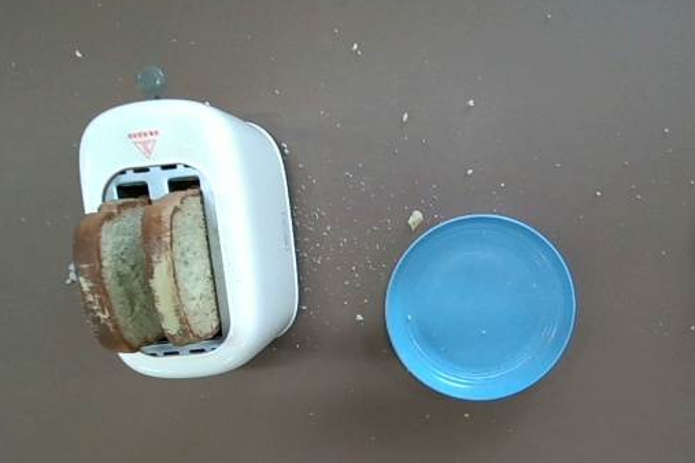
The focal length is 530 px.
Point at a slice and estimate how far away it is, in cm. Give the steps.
Pixel: (174, 223)
Edge pixels: (169, 195), (190, 343)
Size in pixels = sqrt((190 - 169)^2 + (343 - 195)^2) = 149 px
True size: about 10.2 cm
Depth = focal length * true size / size in pixels = 530 * 10.2 / 149 = 36.3 cm
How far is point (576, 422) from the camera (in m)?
0.60
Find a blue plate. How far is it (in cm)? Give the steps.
Pixel: (479, 292)
Edge pixels: (385, 307), (575, 307)
Size in pixels = 575 - 385 = 190 px
True size: about 19.8 cm
Depth = focal length * true size / size in pixels = 530 * 19.8 / 190 = 55.2 cm
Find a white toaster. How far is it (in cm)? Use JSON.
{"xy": [154, 148], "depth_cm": 40.1}
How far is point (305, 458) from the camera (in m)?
0.62
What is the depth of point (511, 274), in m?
0.56
